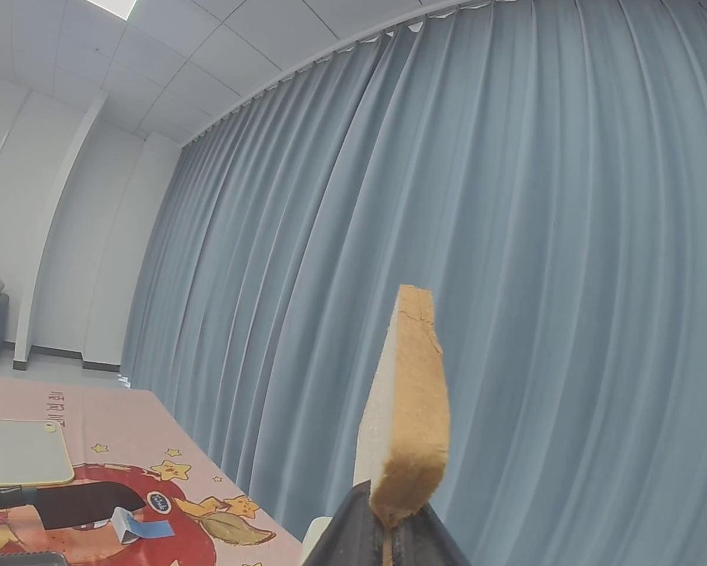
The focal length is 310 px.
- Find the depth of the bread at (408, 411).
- Close to 6.4 cm.
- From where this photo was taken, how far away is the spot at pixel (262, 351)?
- Approximately 132.1 cm.
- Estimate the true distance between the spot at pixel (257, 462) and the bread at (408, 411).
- Roughly 134.2 cm.
